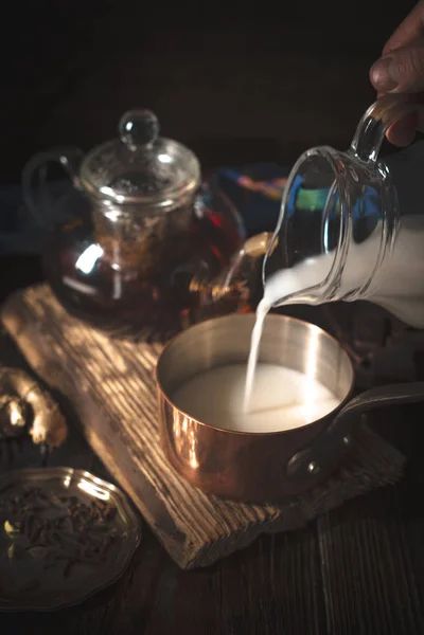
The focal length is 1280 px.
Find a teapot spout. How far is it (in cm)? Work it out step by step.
Location: (232, 282)
Opposite edges: (195, 321), (271, 234)
Size in pixels = sqrt((271 - 195)**2 + (321 - 234)**2) = 116 px
True size ~ 7.9 cm
Depth = focal length * true size / size in pixels = 1280 * 7.9 / 116 = 87.2 cm
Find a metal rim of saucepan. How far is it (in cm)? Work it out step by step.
Location: (254, 434)
Opposite edges: (155, 377), (354, 377)
Size in pixels = 354 - 155 = 199 px
True size ~ 12.0 cm
Depth = focal length * true size / size in pixels = 1280 * 12.0 / 199 = 77.2 cm
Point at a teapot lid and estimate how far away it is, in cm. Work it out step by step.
Location: (141, 165)
Opposite edges: (83, 161), (199, 169)
Size in pixels = sqrt((199 - 83)**2 + (169 - 161)**2) = 116 px
True size ~ 8.0 cm
Depth = focal length * true size / size in pixels = 1280 * 8.0 / 116 = 88.3 cm
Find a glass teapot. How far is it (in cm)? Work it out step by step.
Location: (141, 235)
Opposite edges: (37, 155), (241, 309)
Size in pixels = sqrt((241 - 37)**2 + (309 - 155)**2) = 256 px
True size ~ 17.7 cm
Depth = focal length * true size / size in pixels = 1280 * 17.7 / 256 = 88.5 cm
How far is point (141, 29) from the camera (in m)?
1.10
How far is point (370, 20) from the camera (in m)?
1.08
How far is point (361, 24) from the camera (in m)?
1.08
